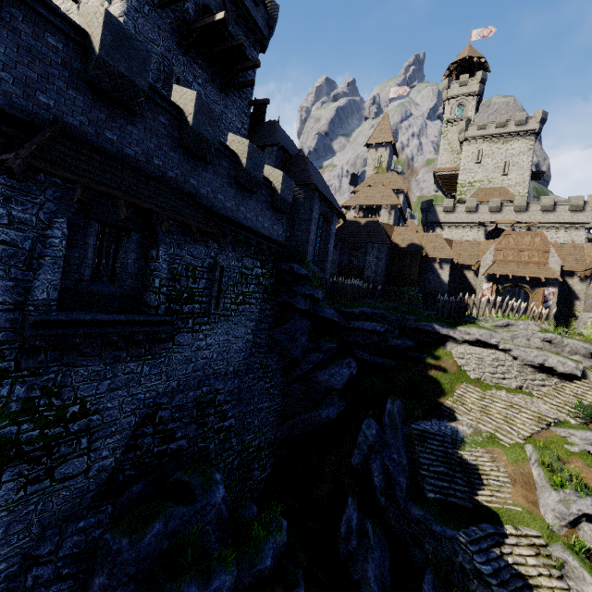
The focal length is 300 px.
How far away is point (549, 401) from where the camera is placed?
1995cm

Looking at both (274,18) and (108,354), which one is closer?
(108,354)

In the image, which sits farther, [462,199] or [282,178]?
[462,199]

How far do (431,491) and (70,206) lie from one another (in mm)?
18695

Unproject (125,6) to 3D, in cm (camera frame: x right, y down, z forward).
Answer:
(-795, -1346, 1378)

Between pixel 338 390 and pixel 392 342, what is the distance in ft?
19.3

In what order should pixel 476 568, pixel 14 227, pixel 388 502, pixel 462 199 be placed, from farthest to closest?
pixel 462 199 > pixel 388 502 > pixel 476 568 > pixel 14 227

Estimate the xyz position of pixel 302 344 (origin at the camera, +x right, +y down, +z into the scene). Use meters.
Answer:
(0.44, 3.06, 18.66)

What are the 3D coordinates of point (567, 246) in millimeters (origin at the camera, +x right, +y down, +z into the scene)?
(28461, -5188, 31031)

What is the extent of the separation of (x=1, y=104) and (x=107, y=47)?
2.88 metres

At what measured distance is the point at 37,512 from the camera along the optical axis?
8008 mm

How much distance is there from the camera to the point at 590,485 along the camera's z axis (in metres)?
14.3

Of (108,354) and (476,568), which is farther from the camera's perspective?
(476,568)

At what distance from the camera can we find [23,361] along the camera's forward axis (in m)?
7.17

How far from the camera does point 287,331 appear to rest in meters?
18.2

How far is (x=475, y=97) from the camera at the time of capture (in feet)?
172

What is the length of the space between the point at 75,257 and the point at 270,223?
9.21 meters

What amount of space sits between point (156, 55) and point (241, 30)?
8.65 m

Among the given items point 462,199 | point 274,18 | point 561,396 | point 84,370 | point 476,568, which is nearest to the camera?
point 84,370

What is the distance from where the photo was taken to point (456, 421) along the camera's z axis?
19.4 m

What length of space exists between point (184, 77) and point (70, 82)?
12.1 metres

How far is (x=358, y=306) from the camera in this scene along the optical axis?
72.0 ft

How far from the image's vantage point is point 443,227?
46156mm
